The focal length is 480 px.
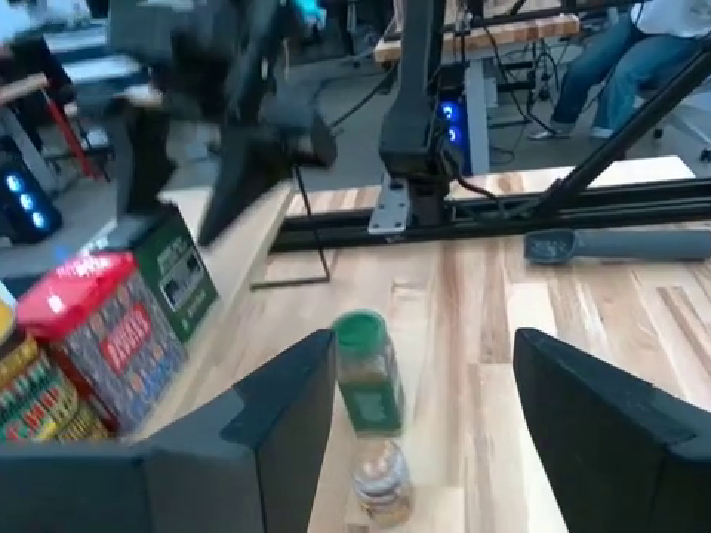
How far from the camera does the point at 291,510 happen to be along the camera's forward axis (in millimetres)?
73

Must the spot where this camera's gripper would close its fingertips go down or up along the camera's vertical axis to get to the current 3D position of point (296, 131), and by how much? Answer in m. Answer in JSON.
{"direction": "up", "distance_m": 0.106}

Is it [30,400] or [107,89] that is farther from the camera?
[107,89]

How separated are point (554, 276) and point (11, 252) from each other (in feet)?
11.78

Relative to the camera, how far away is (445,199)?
0.62m

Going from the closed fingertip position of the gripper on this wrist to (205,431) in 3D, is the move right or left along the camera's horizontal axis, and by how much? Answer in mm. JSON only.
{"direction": "left", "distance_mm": 37}

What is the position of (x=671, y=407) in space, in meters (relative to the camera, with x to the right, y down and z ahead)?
(0.045, 0.020, 0.065)

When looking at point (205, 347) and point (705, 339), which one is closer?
point (205, 347)

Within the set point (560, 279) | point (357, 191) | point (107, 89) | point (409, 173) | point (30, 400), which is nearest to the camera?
point (30, 400)

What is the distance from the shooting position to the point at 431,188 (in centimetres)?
61.0

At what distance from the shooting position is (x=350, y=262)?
25.53 inches

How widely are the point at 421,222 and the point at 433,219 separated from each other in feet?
0.06

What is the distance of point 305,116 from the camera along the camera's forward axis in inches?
11.78

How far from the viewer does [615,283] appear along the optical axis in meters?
0.50

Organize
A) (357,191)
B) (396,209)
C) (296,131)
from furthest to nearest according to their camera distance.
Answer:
(357,191) → (396,209) → (296,131)

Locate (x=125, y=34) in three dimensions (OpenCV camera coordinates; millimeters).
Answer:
(-131, -133, 284)

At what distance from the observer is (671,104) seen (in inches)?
19.00

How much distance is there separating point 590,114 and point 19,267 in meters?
3.52

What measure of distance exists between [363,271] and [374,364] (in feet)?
0.90

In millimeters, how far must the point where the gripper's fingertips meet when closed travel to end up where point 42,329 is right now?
206

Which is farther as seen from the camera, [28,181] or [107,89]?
[28,181]

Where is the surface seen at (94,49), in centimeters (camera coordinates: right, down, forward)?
(-123.0, -102.6, 234.8)

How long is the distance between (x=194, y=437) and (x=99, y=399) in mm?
229

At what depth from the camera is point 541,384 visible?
0.09m

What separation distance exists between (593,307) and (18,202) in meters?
3.65

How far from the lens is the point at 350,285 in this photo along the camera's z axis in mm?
606

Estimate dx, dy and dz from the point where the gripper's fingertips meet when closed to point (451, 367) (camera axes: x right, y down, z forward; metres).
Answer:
(0.075, 0.077, 0.347)
